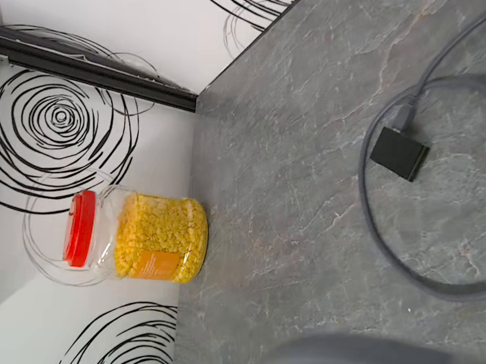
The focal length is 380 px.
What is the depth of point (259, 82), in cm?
55.5
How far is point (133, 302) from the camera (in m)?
0.728
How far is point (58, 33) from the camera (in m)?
0.704
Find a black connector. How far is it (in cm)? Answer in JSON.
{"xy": [399, 152], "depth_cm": 29.9}
